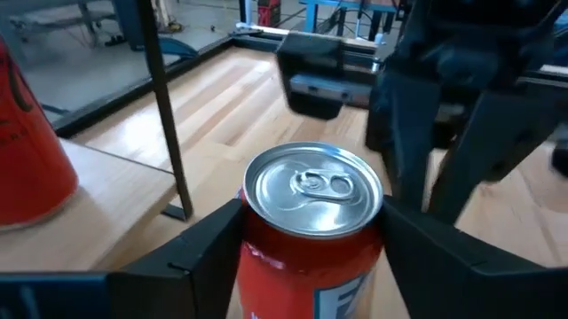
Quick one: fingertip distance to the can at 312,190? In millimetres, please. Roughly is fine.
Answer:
About 14 millimeters straight-line.
